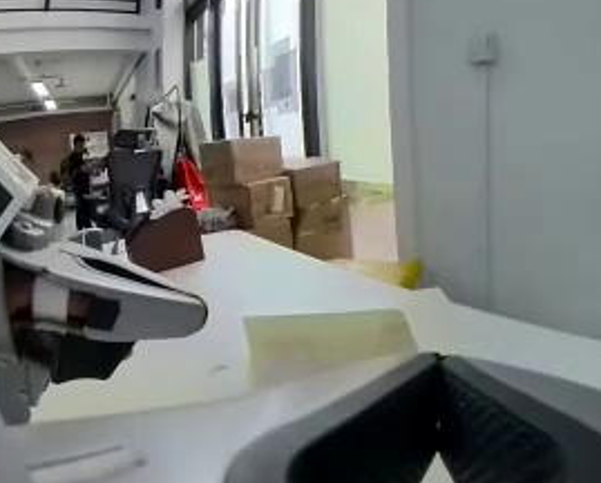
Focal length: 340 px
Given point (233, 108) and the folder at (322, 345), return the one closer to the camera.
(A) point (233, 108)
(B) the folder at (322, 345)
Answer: B
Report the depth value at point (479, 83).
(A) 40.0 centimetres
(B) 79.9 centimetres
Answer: B
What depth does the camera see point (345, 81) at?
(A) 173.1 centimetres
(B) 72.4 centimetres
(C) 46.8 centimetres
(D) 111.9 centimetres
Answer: A
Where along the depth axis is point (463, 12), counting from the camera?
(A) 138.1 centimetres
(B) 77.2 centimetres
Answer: B
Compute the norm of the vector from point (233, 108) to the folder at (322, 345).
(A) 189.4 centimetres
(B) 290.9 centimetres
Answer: B
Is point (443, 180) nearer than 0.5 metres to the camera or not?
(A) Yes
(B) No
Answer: B
